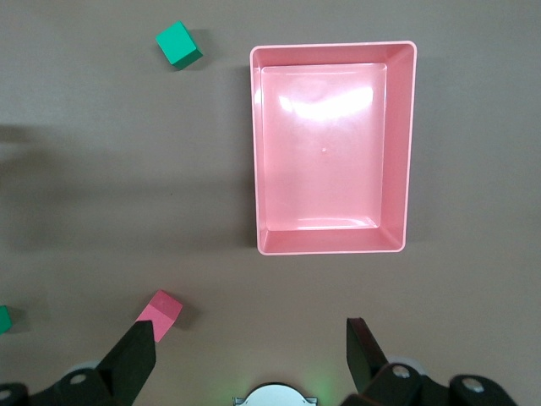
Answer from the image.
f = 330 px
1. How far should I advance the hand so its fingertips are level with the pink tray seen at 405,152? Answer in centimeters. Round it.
about 36 centimeters
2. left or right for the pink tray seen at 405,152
right
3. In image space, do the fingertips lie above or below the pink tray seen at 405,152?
below
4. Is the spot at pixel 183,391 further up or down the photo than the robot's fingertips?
down
